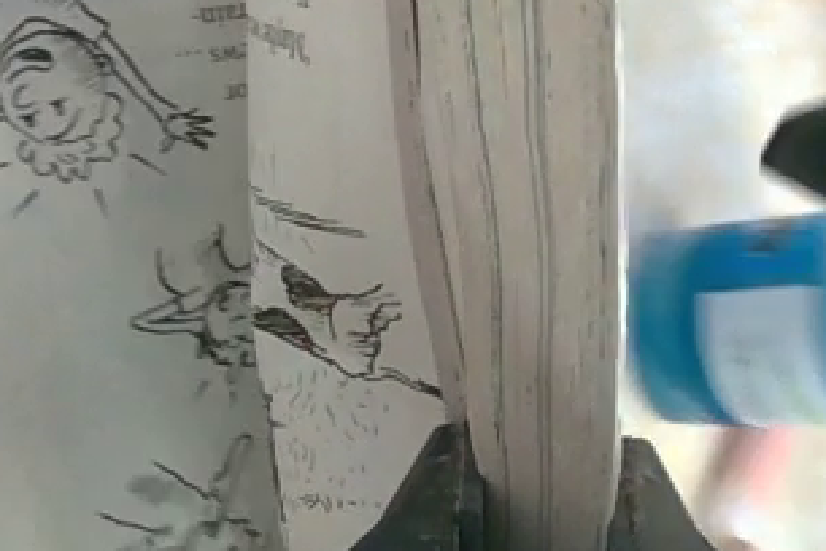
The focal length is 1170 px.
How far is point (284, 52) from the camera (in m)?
0.148
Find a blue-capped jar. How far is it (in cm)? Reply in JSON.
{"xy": [762, 322], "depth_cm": 33.5}
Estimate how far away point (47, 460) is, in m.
0.205
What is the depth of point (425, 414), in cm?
14.5
